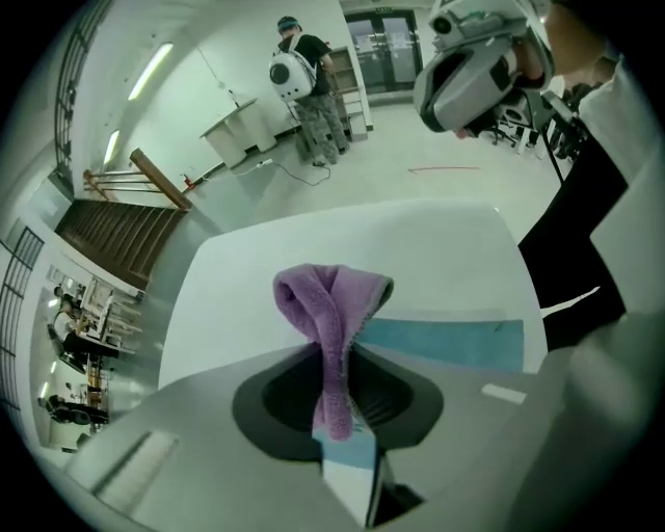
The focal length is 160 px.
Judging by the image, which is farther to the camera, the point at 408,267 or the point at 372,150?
the point at 372,150

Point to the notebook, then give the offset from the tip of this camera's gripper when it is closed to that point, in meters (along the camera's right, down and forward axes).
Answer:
(446, 342), offset (0.097, 0.020, 0.008)

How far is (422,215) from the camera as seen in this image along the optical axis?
196 millimetres

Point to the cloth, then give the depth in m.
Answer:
[330,322], 0.098 m

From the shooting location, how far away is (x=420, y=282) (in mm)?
156

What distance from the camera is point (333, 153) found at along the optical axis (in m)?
1.681

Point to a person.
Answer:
(307,62)

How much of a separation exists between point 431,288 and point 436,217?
0.105 m

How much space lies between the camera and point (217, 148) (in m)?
1.834

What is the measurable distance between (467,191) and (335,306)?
161.8 centimetres

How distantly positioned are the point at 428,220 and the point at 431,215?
1.2 cm

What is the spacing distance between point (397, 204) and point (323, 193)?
1404mm

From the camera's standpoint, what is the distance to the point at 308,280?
0.104 m

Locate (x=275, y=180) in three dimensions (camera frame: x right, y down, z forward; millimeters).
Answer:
(-585, -853, 1433)

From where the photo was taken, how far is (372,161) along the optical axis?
1560mm

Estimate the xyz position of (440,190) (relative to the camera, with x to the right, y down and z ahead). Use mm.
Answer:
(915, -630, 1120)

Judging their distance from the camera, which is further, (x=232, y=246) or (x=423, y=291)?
(x=232, y=246)

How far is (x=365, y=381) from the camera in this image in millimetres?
75

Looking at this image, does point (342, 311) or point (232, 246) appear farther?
point (232, 246)

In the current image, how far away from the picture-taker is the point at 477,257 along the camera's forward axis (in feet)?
0.482
